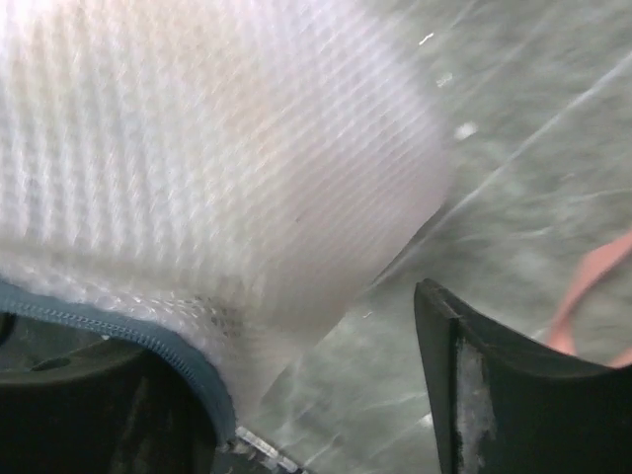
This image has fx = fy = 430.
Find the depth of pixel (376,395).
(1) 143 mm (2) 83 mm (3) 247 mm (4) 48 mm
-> (3) 247 mm
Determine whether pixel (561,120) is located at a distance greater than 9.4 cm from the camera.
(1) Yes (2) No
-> (1) Yes
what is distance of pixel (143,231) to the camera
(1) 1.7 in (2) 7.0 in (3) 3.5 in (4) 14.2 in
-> (3) 3.5 in
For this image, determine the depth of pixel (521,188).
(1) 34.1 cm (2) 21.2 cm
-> (2) 21.2 cm
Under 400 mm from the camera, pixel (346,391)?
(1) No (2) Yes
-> (2) Yes
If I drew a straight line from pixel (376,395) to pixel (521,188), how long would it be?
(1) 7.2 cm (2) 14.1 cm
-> (2) 14.1 cm
